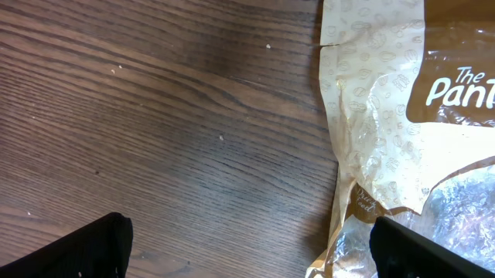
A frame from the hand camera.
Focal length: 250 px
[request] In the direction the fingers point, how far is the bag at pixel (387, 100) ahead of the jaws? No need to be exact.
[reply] 4 cm
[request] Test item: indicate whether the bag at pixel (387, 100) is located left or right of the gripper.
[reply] right
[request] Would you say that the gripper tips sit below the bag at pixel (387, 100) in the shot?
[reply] yes
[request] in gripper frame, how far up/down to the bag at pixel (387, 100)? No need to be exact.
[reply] up 4 cm
